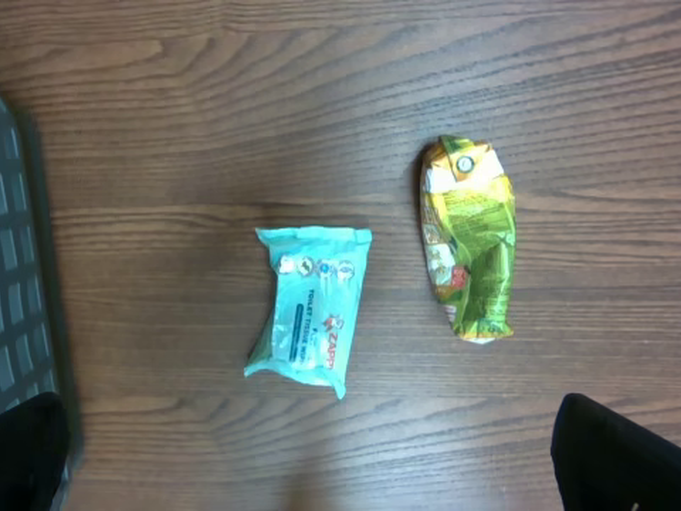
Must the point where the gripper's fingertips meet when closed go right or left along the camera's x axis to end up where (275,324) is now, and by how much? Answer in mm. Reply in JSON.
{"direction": "left", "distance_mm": 39}

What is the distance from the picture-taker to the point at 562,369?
1.230ft

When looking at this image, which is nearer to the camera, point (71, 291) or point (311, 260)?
point (311, 260)

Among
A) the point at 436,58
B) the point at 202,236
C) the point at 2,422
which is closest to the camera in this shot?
the point at 2,422

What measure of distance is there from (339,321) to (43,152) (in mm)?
270

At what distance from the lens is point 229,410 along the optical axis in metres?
0.384

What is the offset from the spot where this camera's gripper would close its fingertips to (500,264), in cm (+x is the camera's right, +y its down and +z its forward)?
(11.0, -2.8, 20.7)

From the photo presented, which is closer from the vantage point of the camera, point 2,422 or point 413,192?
point 2,422

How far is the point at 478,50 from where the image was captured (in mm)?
333

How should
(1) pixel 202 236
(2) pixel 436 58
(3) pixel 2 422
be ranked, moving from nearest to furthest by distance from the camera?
(3) pixel 2 422
(2) pixel 436 58
(1) pixel 202 236

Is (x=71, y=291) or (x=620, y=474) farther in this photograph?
(x=71, y=291)

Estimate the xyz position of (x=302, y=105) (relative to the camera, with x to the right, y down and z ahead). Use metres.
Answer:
(-0.028, -0.111, 0.340)

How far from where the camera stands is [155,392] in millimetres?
382

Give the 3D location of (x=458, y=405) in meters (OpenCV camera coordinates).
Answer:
(0.095, 0.121, 0.381)

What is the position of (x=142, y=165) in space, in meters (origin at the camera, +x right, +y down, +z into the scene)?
(-0.155, -0.071, 0.349)

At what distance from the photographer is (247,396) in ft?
1.252

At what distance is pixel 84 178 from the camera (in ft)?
1.149

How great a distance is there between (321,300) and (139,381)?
180 millimetres

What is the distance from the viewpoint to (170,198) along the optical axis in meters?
0.353

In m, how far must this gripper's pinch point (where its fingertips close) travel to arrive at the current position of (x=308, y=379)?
0.281

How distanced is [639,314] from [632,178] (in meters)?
0.103

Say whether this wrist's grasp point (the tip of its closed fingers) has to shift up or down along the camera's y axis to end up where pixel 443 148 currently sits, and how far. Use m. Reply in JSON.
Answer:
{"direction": "up", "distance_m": 0.103}

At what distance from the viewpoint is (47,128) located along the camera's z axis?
1.129 feet

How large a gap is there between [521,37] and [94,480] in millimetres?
504

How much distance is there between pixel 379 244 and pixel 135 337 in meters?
0.216

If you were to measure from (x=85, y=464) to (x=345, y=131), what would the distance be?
370 mm

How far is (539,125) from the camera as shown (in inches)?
13.47
